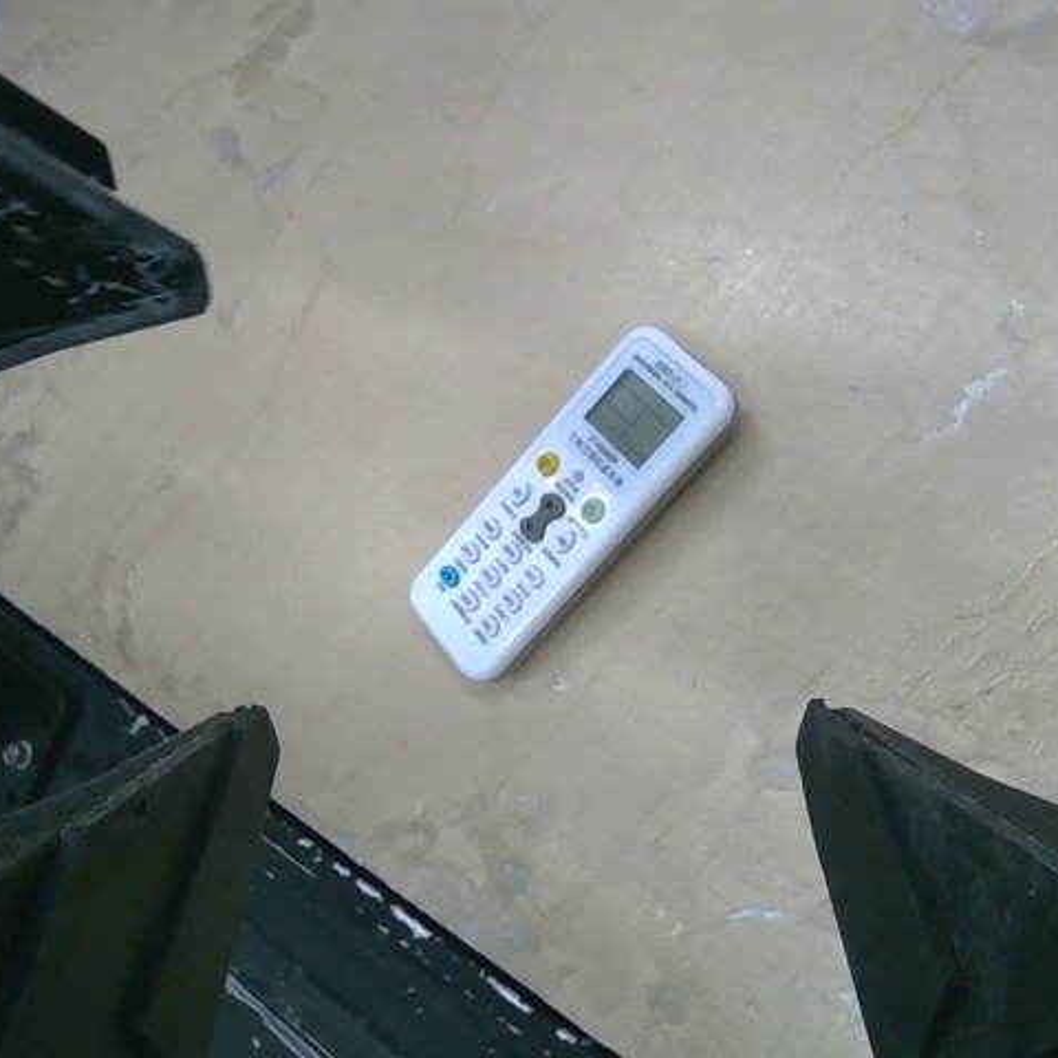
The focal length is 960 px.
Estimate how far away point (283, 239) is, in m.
0.447
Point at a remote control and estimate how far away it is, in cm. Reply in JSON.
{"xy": [644, 419], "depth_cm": 31.6}
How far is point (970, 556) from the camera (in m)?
0.281
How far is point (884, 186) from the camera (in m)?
0.315
